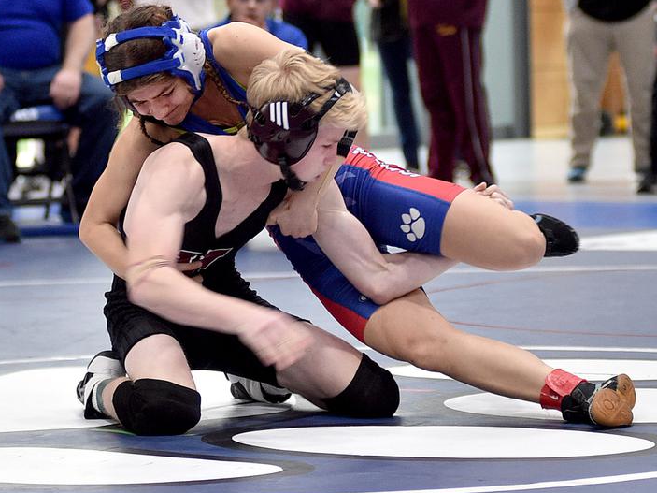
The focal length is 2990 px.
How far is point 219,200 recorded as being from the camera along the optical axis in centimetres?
635

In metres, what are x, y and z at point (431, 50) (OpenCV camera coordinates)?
(0.60, -1.15, 17.58)

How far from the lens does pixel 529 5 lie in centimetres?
3298

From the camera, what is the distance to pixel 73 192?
1607 centimetres

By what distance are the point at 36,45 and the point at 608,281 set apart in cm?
533

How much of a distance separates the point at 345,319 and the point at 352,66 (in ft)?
37.0

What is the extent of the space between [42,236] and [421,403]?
29.6 ft

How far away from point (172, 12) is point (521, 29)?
26.8m

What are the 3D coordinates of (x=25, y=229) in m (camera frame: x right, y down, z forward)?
(-1.64, -0.09, 16.16)

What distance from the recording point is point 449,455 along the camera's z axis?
5599 millimetres

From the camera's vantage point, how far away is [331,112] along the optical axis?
6101 mm

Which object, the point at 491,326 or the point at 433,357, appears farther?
the point at 491,326

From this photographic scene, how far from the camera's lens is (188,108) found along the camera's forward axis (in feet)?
21.4

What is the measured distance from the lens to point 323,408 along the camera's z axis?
6793 millimetres

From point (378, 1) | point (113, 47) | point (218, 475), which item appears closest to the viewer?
point (218, 475)

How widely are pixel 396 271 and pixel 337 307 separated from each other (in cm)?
21

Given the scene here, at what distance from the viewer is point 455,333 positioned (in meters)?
6.51

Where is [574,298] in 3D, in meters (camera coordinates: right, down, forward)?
(0.81, 0.17, 9.89)

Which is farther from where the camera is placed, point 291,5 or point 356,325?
point 291,5

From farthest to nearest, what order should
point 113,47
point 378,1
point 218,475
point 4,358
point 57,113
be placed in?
point 378,1 > point 57,113 > point 4,358 > point 113,47 > point 218,475

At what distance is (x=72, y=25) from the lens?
1573 centimetres

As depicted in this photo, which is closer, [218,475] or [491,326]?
[218,475]

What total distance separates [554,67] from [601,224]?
1894 centimetres
